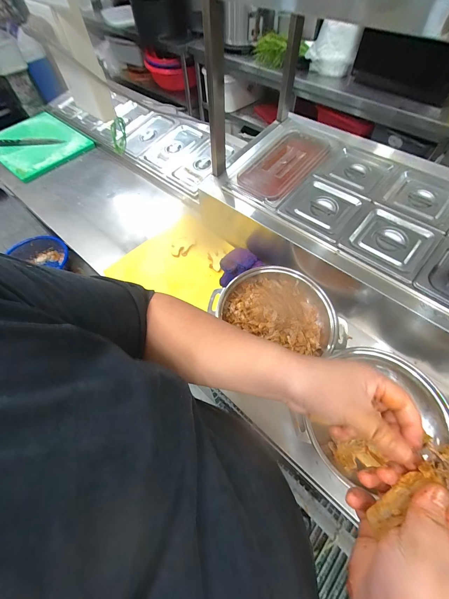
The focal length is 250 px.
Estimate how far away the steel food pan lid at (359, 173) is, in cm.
69.5
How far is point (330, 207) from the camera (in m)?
0.646
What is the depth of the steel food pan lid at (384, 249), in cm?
59.7
